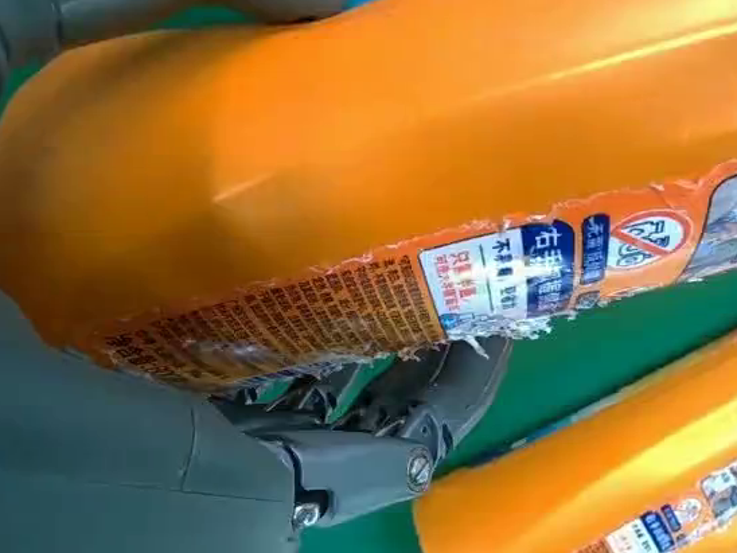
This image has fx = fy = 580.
Depth of the spot at pixel 401,121 from the viewer?
Answer: 0.091 m
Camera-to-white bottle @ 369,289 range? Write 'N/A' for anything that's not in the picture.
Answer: N/A
distance from camera to the spot at pixel 318,121?
Answer: 0.094 m
0.05 m — is the bottle @ 449,156 closer than that to the camera? (Y/N)
Write 'N/A' for anything that's not in the picture.
Answer: N
